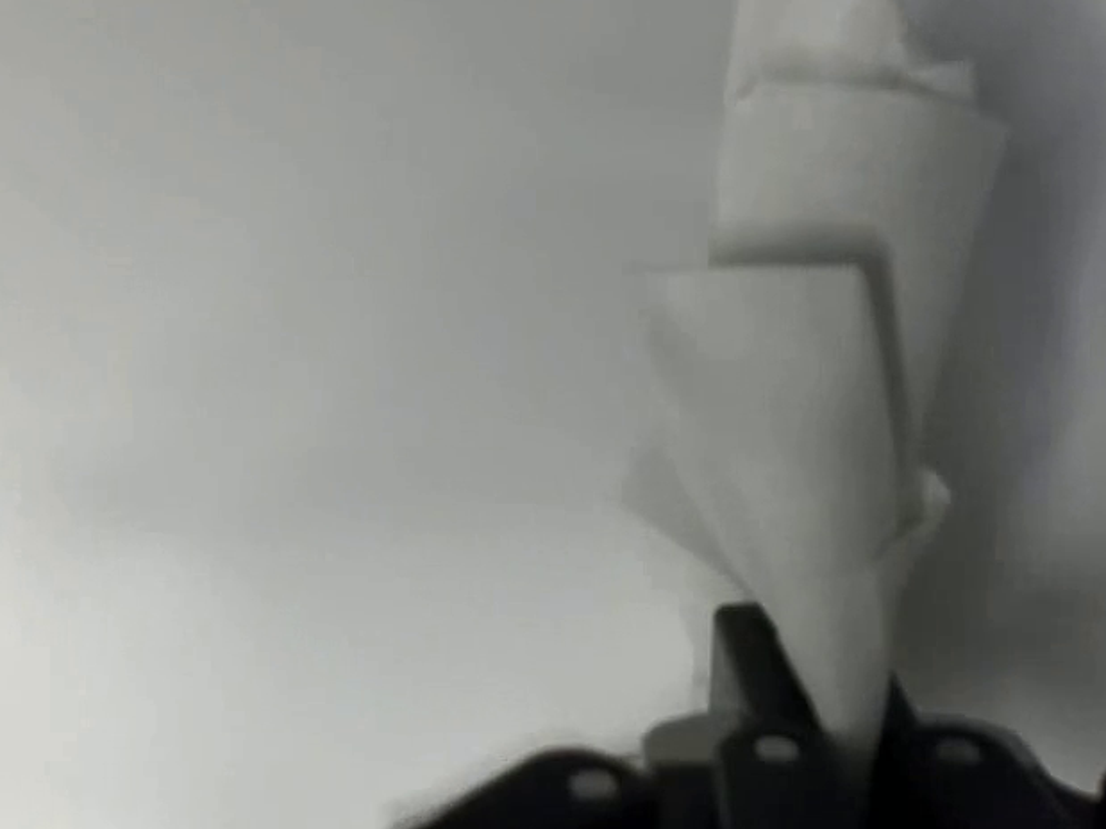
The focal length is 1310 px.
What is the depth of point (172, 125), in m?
0.222
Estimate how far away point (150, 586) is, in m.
0.220
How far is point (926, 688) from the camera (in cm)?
18.8
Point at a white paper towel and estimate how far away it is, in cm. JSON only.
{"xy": [801, 329], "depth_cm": 15.4}
